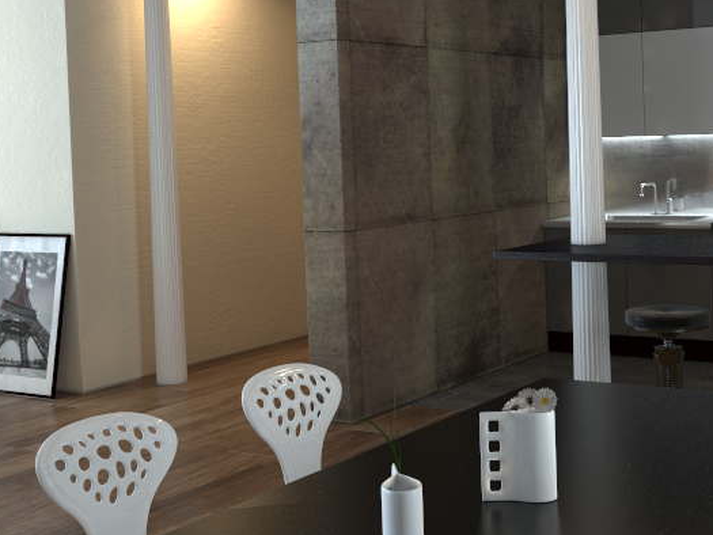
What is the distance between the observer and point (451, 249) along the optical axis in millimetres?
7235

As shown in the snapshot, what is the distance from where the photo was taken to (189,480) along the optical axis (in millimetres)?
5587

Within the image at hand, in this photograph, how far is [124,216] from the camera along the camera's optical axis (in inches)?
310

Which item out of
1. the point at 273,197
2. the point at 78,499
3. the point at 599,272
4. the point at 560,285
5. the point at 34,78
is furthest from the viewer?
the point at 273,197

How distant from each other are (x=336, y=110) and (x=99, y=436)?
3.54 m

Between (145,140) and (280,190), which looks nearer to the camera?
(145,140)

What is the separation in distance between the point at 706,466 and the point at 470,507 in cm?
59

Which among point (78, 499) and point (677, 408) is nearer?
point (78, 499)

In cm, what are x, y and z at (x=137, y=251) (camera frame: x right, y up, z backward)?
(-141, 11, -800)

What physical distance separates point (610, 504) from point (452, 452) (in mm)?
556

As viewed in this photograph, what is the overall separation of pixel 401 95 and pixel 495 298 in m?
1.62

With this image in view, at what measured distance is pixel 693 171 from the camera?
27.3 ft

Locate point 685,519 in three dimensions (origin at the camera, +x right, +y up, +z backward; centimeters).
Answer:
(64, -49, -235)

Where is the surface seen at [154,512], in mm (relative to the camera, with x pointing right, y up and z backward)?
(-821, -999, -5125)

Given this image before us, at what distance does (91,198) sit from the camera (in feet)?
25.2

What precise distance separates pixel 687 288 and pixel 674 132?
1.11 m

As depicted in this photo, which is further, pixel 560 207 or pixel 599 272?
pixel 560 207

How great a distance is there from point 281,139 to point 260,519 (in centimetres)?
678

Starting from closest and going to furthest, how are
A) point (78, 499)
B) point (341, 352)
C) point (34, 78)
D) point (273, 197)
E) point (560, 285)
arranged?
point (78, 499) → point (341, 352) → point (34, 78) → point (560, 285) → point (273, 197)

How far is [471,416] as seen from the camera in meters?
3.32

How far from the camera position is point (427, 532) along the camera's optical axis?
93.3 inches

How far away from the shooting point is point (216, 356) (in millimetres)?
8635

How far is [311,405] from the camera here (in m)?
6.61
